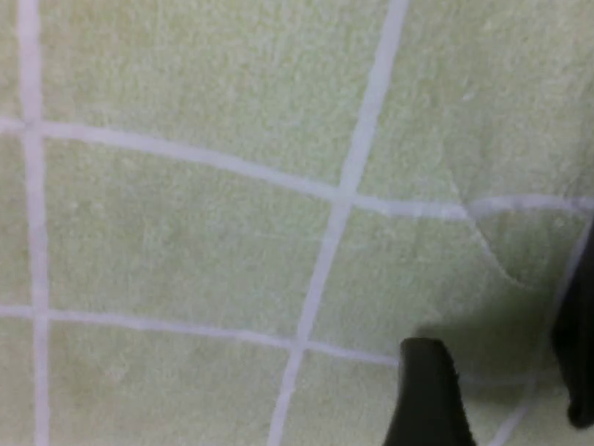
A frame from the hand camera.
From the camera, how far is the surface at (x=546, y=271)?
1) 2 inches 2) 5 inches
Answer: 2) 5 inches
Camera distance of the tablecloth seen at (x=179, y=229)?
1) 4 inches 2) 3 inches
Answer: 1) 4 inches
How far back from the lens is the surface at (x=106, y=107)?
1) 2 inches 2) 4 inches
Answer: 2) 4 inches
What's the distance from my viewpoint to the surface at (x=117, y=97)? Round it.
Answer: 4 inches
